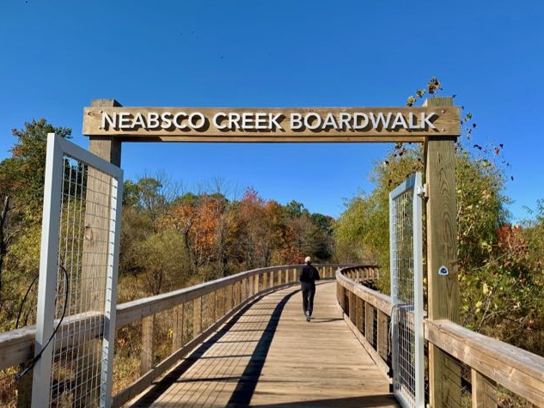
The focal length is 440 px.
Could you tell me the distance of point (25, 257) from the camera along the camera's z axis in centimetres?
1565

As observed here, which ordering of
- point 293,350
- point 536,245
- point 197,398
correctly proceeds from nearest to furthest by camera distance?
1. point 197,398
2. point 293,350
3. point 536,245

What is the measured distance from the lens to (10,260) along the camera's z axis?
51.2 ft

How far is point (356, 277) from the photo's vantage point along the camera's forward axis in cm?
1832

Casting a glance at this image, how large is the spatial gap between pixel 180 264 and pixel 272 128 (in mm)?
22290

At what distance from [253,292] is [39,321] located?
12554mm

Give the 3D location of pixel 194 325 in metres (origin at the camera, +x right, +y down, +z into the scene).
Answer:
(-1.24, 1.96, 7.10)

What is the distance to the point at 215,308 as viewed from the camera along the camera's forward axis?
8.84m

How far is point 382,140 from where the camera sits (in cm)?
406

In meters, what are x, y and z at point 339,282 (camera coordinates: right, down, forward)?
(1.74, 2.00, 11.31)

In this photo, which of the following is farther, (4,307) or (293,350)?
(4,307)

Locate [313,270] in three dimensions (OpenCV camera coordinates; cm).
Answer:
(92, 150, 987)

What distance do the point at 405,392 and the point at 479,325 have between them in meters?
5.82

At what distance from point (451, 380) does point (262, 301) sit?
33.7 ft

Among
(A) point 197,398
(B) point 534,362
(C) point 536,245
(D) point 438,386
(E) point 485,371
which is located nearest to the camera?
(B) point 534,362

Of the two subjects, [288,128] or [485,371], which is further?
[288,128]

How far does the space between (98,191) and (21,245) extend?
14.9 metres

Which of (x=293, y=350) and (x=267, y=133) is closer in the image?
(x=267, y=133)

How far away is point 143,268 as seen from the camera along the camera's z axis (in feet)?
79.9

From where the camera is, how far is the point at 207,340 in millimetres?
7303

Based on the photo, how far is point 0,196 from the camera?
28.5 m

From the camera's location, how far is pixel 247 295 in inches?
540

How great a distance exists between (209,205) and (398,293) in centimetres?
2989
